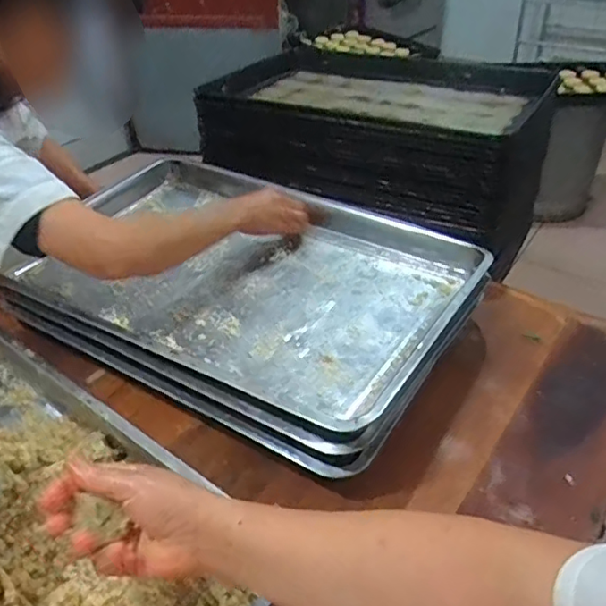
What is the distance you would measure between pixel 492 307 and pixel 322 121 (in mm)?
431

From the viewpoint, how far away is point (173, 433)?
686mm

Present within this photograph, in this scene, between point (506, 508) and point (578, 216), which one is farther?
point (578, 216)

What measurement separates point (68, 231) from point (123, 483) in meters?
0.322

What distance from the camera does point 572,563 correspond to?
1.033 feet

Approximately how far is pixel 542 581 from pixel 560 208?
2033 millimetres

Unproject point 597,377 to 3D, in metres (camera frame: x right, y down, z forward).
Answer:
(0.355, 0.090, 0.698)

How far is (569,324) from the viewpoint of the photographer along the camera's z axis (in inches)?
29.80

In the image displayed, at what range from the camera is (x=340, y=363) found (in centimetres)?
66.2

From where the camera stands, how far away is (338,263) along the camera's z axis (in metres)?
0.846

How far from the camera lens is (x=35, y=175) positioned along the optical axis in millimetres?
665

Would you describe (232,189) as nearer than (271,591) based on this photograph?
No

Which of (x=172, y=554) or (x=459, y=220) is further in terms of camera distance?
(x=459, y=220)

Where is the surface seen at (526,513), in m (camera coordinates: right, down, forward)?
(0.220, 0.207, 0.570)

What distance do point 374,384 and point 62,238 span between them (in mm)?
377

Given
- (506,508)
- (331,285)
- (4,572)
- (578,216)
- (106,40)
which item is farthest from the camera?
(106,40)

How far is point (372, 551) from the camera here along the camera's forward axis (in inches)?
15.21

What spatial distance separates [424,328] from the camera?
2.355 ft

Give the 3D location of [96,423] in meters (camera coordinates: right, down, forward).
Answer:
(-0.227, 0.133, 0.639)

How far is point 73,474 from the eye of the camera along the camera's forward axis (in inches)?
16.87

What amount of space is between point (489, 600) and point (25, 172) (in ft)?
2.035

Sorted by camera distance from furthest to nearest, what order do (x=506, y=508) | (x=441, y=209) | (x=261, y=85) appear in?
(x=261, y=85)
(x=441, y=209)
(x=506, y=508)

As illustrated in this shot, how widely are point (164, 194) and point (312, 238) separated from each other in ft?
0.944
